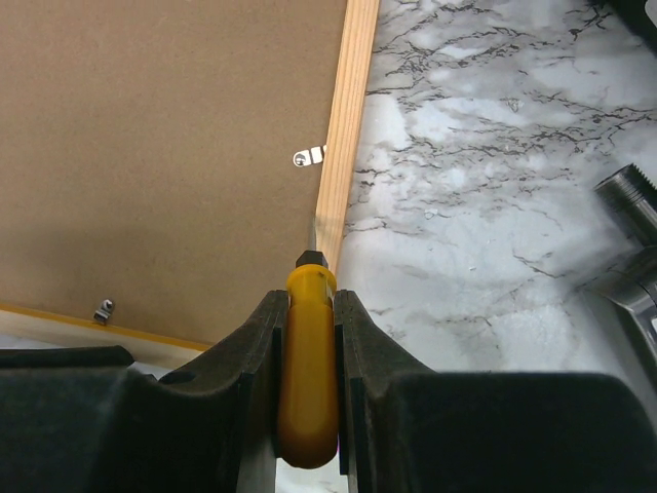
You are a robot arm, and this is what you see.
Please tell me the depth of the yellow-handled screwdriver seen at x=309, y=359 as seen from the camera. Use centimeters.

Approximately 10.6 cm

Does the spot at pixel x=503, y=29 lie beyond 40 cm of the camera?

No

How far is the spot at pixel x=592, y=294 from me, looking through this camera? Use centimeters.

Approximately 18.8 cm

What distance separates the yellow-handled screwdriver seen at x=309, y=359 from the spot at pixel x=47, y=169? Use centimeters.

Approximately 21.0 cm

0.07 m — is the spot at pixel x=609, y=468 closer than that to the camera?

Yes

